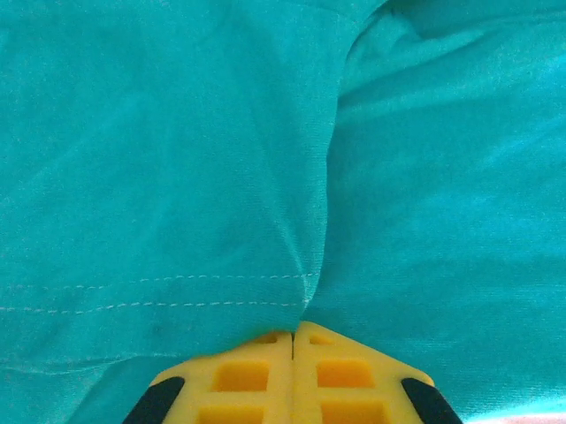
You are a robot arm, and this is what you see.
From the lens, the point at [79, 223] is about 10.0 centimeters away.
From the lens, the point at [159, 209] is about 9.9 centimeters away.
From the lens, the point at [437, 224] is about 9.7 centimeters away.
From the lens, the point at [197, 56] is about 10.4 centimeters away.
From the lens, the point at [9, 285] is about 9.6 centimeters away.
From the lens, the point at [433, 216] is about 9.8 centimeters away.
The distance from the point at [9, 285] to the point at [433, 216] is 12.0 centimeters.
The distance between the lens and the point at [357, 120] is 10.2 centimeters.
